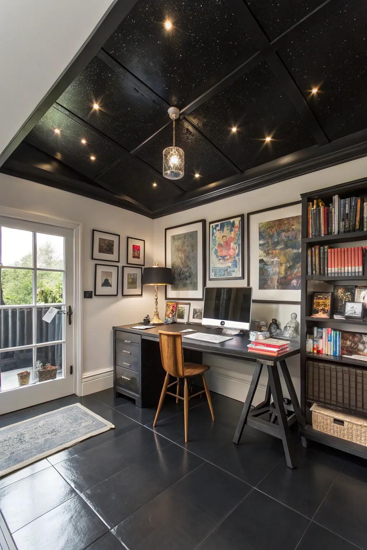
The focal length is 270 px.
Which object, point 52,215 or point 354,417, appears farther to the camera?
point 52,215

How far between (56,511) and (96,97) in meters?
2.81

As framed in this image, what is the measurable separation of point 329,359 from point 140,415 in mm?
1809

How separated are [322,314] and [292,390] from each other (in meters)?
0.66

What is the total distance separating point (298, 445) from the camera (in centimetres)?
211

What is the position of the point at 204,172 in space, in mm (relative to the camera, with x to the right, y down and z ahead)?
(239, -1168, 3029)

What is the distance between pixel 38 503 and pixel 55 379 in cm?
155

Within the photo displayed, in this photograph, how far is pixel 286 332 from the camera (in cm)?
247

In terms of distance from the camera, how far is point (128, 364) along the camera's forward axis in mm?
2955

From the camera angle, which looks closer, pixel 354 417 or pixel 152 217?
pixel 354 417

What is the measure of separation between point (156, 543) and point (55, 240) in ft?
9.00

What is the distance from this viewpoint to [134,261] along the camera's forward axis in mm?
3727

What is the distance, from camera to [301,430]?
2.07m

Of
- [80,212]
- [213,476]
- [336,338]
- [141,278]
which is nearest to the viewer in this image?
[213,476]

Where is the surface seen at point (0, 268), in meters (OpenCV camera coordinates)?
(-1.77, -0.06, 2.57)

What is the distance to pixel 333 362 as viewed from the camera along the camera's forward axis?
2.06 meters

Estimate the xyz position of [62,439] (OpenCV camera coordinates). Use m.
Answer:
(-0.99, 1.35, 2.18)

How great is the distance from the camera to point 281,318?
262 centimetres

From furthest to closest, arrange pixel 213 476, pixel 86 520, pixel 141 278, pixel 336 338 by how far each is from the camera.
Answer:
pixel 141 278, pixel 336 338, pixel 213 476, pixel 86 520

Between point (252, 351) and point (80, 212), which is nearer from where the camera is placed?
point (252, 351)

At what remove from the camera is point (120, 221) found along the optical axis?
142 inches

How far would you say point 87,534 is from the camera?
134 centimetres

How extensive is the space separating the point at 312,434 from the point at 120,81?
3.00 metres
